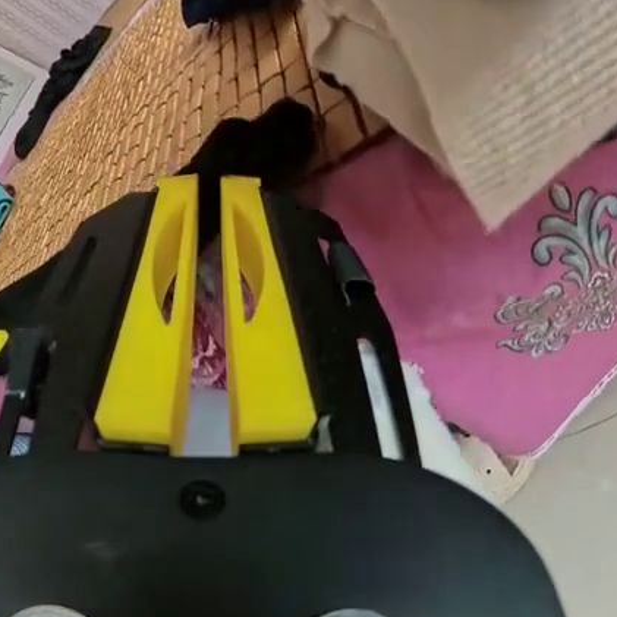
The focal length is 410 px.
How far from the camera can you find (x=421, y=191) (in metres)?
0.21

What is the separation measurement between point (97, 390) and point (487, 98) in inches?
4.89

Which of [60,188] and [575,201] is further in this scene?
[60,188]

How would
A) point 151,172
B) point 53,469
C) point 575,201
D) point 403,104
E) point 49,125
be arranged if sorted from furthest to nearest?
point 49,125
point 151,172
point 575,201
point 403,104
point 53,469

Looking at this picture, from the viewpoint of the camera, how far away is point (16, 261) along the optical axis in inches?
27.14

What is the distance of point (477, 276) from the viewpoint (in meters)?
0.22

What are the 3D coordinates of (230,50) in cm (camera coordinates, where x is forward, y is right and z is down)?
(40.7, -8.1, -29.5)

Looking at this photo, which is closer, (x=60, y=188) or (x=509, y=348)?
(x=509, y=348)

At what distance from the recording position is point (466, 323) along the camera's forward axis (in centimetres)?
23.9

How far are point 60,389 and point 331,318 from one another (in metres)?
0.05

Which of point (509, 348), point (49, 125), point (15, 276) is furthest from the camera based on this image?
point (49, 125)

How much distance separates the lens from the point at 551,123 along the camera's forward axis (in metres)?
0.10

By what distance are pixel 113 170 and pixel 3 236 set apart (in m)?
0.68

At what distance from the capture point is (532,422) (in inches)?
14.06

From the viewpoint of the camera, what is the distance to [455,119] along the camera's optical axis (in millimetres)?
118

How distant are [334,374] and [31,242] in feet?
2.66

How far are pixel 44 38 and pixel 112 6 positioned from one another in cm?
64.7

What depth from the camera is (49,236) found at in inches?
23.82

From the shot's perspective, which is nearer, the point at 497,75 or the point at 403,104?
the point at 497,75

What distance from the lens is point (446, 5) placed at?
0.369 feet

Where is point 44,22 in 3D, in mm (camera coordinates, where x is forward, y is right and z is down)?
(1660, -1528, -1624)

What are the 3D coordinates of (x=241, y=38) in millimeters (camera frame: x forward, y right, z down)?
(398, -67, -304)

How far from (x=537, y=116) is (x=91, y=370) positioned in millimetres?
127
